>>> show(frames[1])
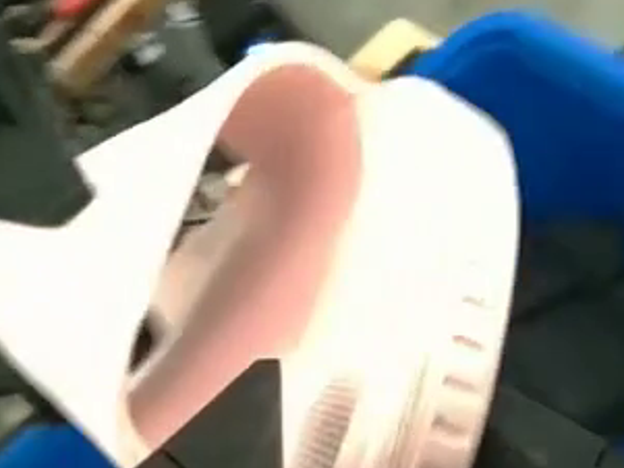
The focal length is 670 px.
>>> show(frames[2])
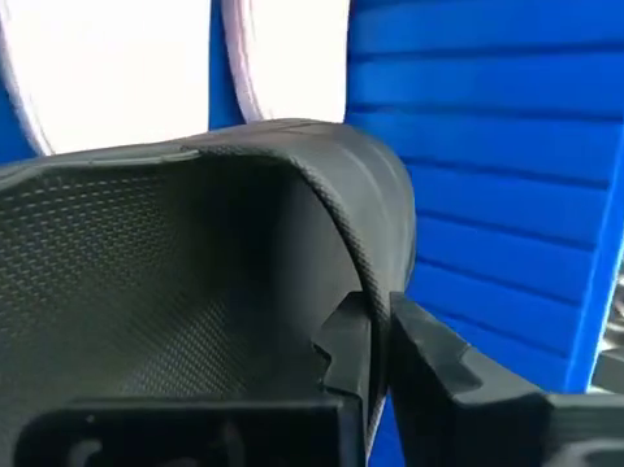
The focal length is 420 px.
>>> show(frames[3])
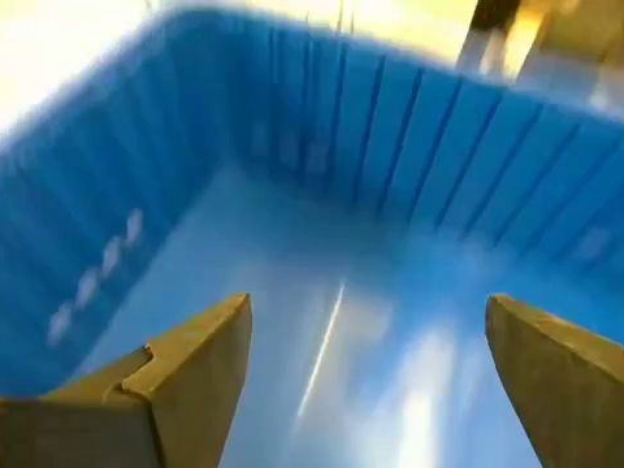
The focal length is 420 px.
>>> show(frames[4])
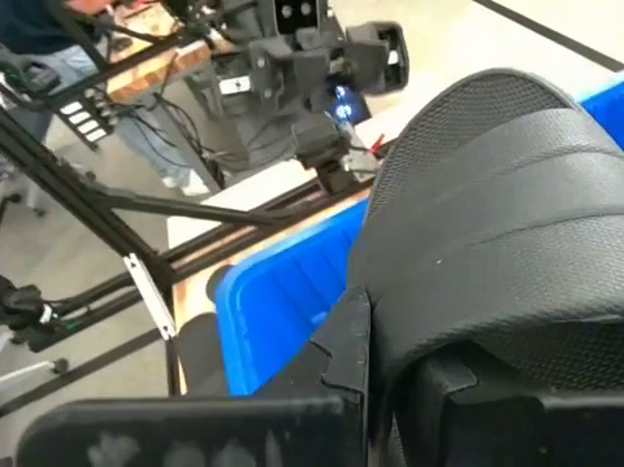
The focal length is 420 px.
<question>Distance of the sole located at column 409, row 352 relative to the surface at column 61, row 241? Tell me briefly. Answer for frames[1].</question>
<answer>approx 9.3 cm</answer>
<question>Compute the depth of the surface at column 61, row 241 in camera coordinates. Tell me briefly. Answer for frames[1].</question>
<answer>Approximately 14.9 cm.</answer>
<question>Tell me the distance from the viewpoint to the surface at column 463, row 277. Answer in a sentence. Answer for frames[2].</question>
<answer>It's roughly 27.7 cm from the lens.</answer>
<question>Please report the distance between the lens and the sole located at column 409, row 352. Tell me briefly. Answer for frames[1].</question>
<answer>Close to 8.8 cm.</answer>
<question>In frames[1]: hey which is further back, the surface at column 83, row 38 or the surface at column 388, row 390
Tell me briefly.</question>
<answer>the surface at column 83, row 38</answer>
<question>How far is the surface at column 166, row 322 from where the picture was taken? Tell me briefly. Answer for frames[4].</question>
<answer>About 72.9 cm.</answer>
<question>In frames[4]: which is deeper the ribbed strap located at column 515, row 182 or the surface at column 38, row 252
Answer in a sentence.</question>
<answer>The more distant is the surface at column 38, row 252.</answer>
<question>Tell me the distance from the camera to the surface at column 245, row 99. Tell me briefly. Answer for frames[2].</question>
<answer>About 23.9 cm.</answer>
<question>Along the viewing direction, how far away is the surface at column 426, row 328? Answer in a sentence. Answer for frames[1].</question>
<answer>The surface at column 426, row 328 sits about 8.9 cm away.</answer>
